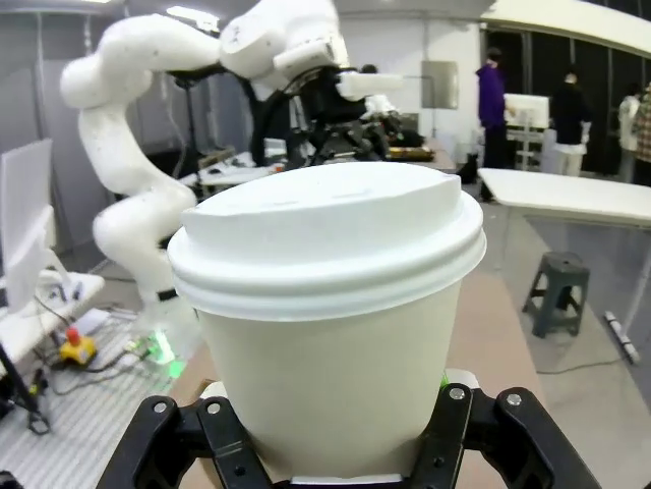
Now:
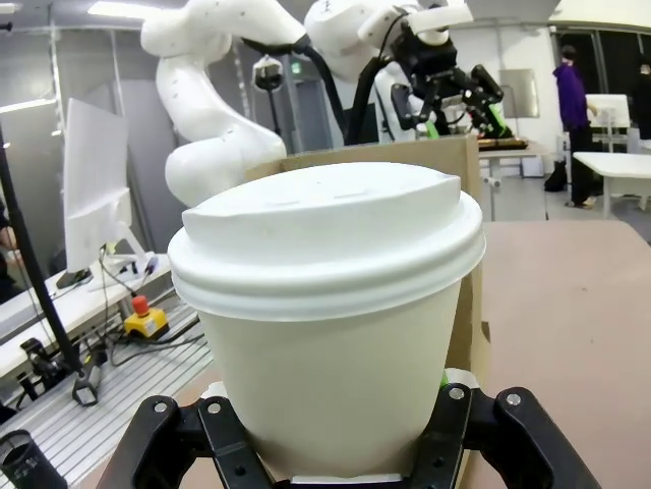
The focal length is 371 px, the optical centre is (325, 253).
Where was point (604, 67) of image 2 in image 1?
[531, 68]
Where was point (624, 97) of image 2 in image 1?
[545, 99]
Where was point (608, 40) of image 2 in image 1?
[539, 41]
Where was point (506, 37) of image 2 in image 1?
[433, 29]
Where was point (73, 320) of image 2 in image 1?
[19, 350]
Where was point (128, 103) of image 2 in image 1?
[49, 87]
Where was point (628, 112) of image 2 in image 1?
[547, 113]
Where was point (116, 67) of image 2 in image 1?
[40, 51]
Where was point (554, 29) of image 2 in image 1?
[485, 25]
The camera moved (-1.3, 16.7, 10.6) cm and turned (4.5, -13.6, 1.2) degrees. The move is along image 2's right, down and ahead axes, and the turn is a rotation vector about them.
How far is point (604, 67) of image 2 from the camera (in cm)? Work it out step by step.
Match in image 1: (531, 68)
Lens distortion: too large to triangulate
Depth ≈ 419.7 cm
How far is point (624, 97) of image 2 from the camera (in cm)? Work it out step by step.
Match in image 1: (545, 99)
Lens distortion: too large to triangulate
Depth ≈ 313.7 cm
